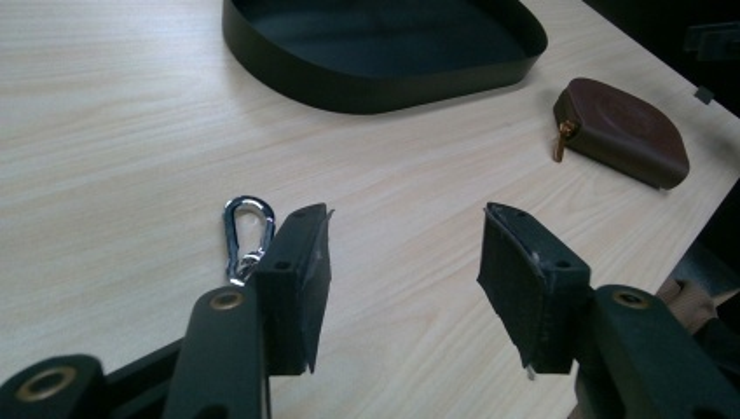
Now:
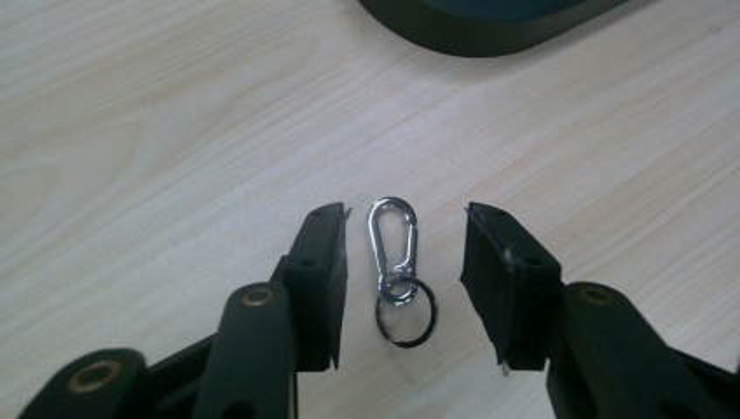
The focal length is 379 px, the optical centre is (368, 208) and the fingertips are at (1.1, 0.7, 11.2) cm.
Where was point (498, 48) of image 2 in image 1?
[356, 106]
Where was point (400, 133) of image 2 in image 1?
[265, 154]
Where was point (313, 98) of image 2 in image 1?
[184, 118]
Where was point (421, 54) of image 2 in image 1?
[290, 104]
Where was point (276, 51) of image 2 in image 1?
[154, 81]
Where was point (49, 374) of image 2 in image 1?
out of view
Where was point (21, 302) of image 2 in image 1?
out of view
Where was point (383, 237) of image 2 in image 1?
[238, 231]
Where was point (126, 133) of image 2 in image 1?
out of view
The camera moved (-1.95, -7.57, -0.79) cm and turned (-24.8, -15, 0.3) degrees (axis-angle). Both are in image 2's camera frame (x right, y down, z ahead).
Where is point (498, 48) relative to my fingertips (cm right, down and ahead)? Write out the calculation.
Same point in image 1: (356, 106)
Lens distortion: small
With the camera's turn undone = (356, 106) rotated by (24.8, 15, -0.3) degrees = (468, -117)
Parallax in y = -117 - 48 = -165 px
Pixels from centre = -117 - 208 = -325 px
Depth = (focal length * move down - pixels from centre * move ahead) / parallax = (379 * (-7.57) - (-325) * (-0.79)) / (-165) = (-2869.03 - 256.75) / (-165) = -3125.78 / (-165) = 18.9 cm
Right of the camera = (x - centre x) * depth / focal length = (498 - 368) * 18.9 / 379 = 6.5 cm
Down from the camera = (y - centre y) * depth / focal length = (48 - 208) * 18.9 / 379 = -8.0 cm
Offset = (right, down, depth) - fingertips = (6.5, -8.0, 18.9) - (1.1, 0.7, 11.2) = (5.4, -8.7, 7.7) cm
Between the fingers? no
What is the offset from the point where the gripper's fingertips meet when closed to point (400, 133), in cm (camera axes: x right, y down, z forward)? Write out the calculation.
Same point in image 1: (265, 154)
Lens distortion: small
With the camera's turn undone = (265, 154) rotated by (24.8, 15, -0.3) degrees = (359, -31)
Parallax in y = -31 - 133 = -164 px
Pixels from centre = -31 - 208 = -239 px
Depth = (focal length * move down - pixels from centre * move ahead) / parallax = (379 * (-7.57) - (-239) * (-0.79)) / (-164) = (-2869.03 - 188.81) / (-164) = -3057.84 / (-164) = 18.6 cm
Right of the camera = (x - centre x) * depth / focal length = (400 - 368) * 18.6 / 379 = 1.6 cm
Down from the camera = (y - centre y) * depth / focal length = (133 - 208) * 18.6 / 379 = -3.7 cm
Offset = (right, down, depth) - fingertips = (1.6, -3.7, 18.6) - (1.1, 0.7, 11.2) = (0.5, -4.4, 7.4) cm
Between the fingers? no
